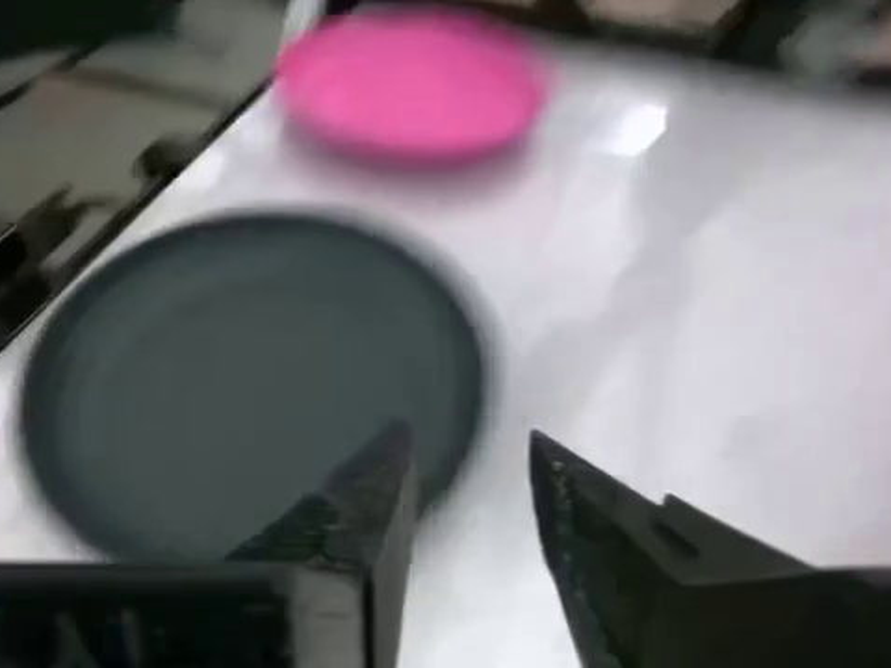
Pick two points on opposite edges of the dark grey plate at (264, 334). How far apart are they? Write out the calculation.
Actual size: about 18.8 cm
Edge pixels: (24, 439), (469, 321)
Size in pixels = sqrt((469 - 24)^2 + (439 - 321)^2) = 460 px
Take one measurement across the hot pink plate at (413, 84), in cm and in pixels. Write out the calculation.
Actual size: about 18.7 cm
Edge pixels: (277, 84), (546, 84)
Size in pixels = 546 - 277 = 269 px
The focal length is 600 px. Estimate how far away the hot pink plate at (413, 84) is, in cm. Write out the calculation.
Depth = focal length * actual size / size in pixels = 600 * 18.7 / 269 = 41.7 cm
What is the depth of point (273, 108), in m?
0.427
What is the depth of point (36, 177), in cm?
166.5
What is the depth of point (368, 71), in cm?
45.8
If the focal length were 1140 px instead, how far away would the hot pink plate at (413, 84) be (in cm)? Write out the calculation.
Depth = focal length * actual size / size in pixels = 1140 * 18.7 / 269 = 79.2 cm
